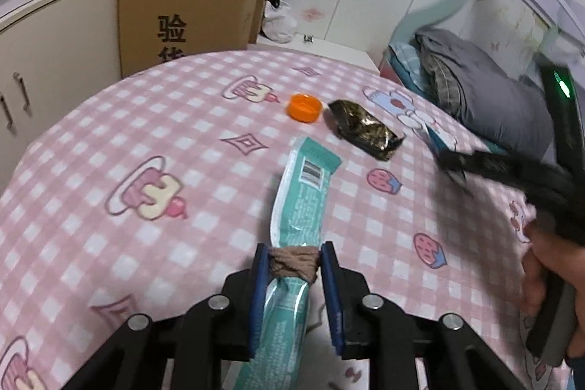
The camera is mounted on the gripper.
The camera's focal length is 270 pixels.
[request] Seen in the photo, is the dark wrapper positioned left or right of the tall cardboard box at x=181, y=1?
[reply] right
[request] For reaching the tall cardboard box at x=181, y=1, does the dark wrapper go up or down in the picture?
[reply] up
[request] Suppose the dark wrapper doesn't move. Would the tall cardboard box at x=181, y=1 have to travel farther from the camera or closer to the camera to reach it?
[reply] closer
